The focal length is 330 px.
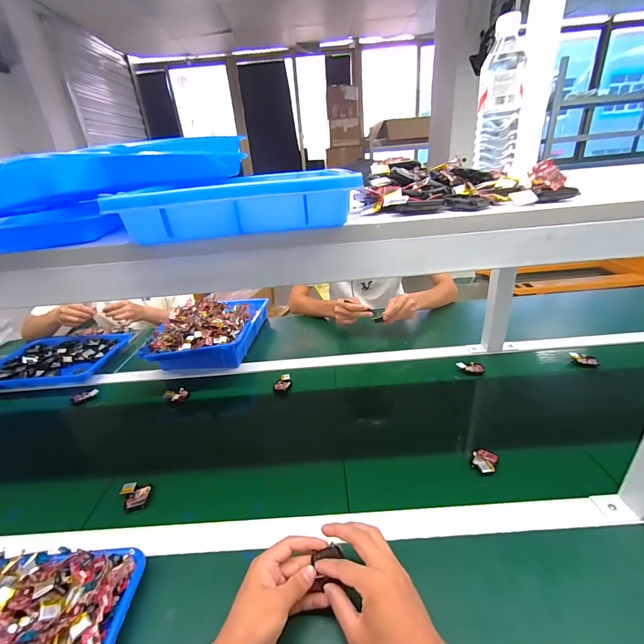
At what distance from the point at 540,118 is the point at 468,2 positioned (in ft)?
6.474

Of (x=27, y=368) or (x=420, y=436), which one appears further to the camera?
(x=420, y=436)

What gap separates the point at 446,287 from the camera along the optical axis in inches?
40.17

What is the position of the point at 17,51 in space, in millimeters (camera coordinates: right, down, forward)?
(-1726, -1533, 1865)

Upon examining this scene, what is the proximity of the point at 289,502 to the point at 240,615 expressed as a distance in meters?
0.210

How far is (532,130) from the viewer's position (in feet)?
2.023

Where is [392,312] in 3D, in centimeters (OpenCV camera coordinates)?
(18.9, -2.5, 87.6)

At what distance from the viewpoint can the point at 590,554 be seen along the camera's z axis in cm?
40.9

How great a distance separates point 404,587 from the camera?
0.328 meters

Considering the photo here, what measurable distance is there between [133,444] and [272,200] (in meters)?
1.566

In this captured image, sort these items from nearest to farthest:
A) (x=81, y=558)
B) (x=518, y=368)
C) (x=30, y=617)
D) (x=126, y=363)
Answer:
(x=30, y=617) < (x=81, y=558) < (x=518, y=368) < (x=126, y=363)

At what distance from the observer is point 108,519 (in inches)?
19.81

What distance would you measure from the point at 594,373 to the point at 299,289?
33.63 inches

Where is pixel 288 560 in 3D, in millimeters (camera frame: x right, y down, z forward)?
(-39, 277, 383)

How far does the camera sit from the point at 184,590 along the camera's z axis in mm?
409

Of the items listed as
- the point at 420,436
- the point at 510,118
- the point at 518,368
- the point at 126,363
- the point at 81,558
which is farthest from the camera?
the point at 420,436

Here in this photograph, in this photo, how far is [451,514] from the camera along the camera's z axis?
1.596 feet

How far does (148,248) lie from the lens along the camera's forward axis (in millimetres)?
295

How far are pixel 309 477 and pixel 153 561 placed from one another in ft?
0.804

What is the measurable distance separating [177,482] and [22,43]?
2.703 meters

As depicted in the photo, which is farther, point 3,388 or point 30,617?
point 3,388

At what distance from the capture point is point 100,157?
0.290 m

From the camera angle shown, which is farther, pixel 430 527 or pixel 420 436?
pixel 420 436
